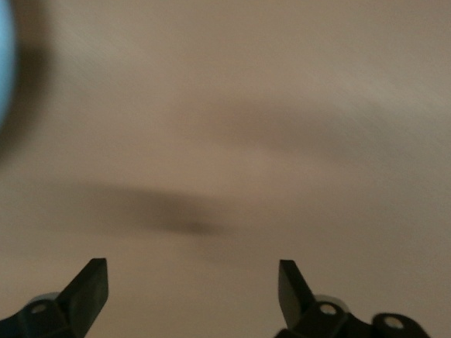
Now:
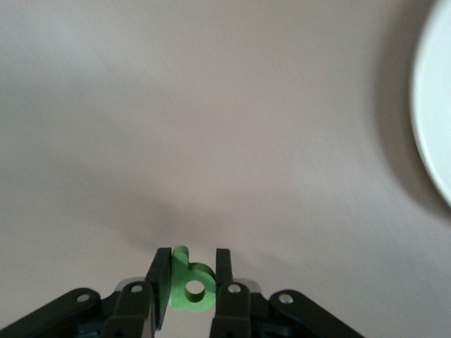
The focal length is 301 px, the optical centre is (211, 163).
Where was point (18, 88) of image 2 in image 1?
[209, 190]
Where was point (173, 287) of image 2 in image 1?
moved
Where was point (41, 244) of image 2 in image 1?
[264, 312]
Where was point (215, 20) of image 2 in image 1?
[390, 69]
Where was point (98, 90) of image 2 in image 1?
[288, 169]
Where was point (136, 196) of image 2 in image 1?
[342, 249]
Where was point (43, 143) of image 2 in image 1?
[246, 231]
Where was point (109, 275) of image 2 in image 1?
hidden
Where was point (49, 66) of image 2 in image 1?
[234, 161]
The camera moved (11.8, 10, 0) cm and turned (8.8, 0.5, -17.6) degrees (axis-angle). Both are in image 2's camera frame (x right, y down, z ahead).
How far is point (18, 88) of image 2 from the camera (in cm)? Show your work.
Same point in image 1: (209, 190)
Lens distortion: small
Corrected for the turn = (209, 190) rotated by (-8.8, -0.5, 17.6) degrees = (191, 235)
Disparity in x = 191 - 18 = 173 px
Pixels from centre = 191 - 211 = -20 px
Depth = (focal length * move right - pixels from centre * move ahead) / disparity = (301 * 11.8 - (-20) * 0) / 173 = (3551.8 - 0) / 173 = 3551.8 / 173 = 20.5 cm
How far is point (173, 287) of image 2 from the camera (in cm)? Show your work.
Same point in image 1: it moved, so can't triangulate
Depth by eye ~ 15.4 cm
